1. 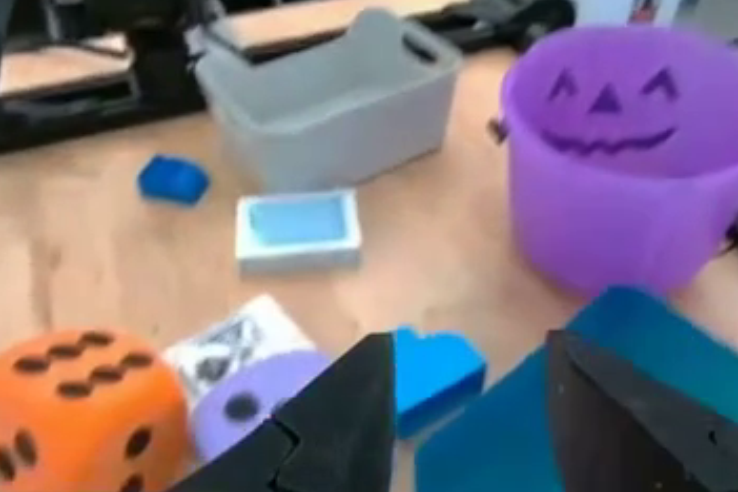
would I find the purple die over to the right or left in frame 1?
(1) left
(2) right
(1)
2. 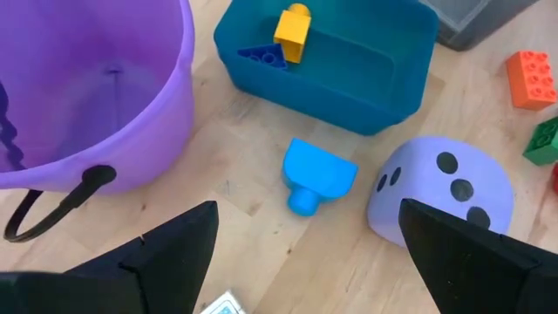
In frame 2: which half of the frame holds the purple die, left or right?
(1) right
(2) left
(1)
